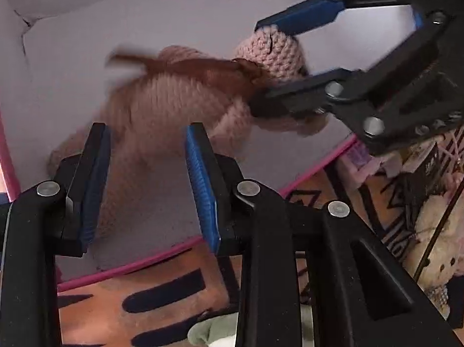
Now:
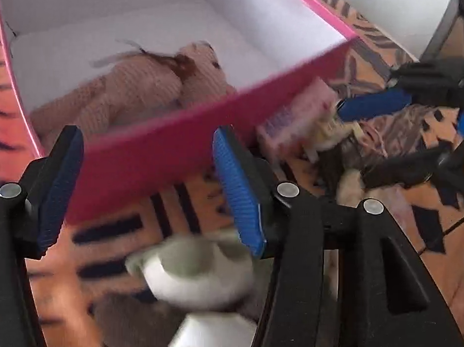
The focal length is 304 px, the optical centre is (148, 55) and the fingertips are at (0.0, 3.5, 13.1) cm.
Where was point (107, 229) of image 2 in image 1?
[162, 294]
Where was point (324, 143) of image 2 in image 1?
[408, 163]
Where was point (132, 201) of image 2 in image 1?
[192, 257]
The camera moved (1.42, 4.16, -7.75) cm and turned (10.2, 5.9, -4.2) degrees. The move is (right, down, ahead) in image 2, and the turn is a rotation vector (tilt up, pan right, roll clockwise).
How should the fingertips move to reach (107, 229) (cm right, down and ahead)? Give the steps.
In image 1: (162, 294)
Lens distortion: too large to triangulate
Depth ≈ 19.2 cm
Right of the camera ≈ -3.0 cm
Down from the camera ≈ 12.6 cm
From the fingertips = (right, down, depth) − fingertips = (-3.0, 12.6, 19.2) − (0.0, 3.5, 13.1) = (-3.0, 9.1, 6.1) cm
Between the fingers? no
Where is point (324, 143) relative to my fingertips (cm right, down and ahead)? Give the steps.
In image 1: (408, 163)
Lens distortion: too large to triangulate
Depth ≈ 23.5 cm
Right of the camera ≈ 15.9 cm
Down from the camera ≈ 8.1 cm
From the fingertips = (right, down, depth) − fingertips = (15.9, 8.1, 23.5) − (0.0, 3.5, 13.1) = (15.9, 4.6, 10.4) cm
Between the fingers? no
